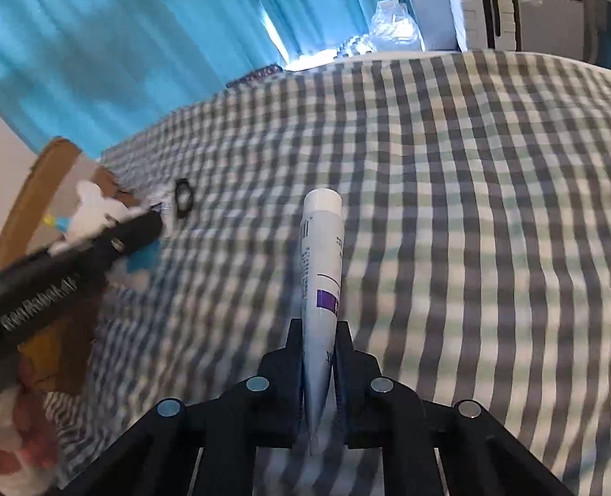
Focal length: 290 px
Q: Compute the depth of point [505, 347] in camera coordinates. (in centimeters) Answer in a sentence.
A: Along the camera's viewing axis, point [505, 347] is 10.2 cm out.
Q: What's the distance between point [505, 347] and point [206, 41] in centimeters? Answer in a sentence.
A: A string stretched from point [505, 347] to point [206, 41] would measure 164.7 cm.
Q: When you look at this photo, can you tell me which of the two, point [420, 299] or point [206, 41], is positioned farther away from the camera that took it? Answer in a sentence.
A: Between point [206, 41] and point [420, 299], the one that lies farther from the camera is point [206, 41].
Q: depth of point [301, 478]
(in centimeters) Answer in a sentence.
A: The distance from the camera to point [301, 478] comes out to 11.0 cm.
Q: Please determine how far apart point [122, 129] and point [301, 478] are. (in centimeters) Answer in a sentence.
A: Point [301, 478] lies at a distance from point [122, 129] of about 108.0 cm.
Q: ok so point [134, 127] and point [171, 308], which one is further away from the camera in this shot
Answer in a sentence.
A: Of point [134, 127] and point [171, 308], the one with the larger depth is point [134, 127].
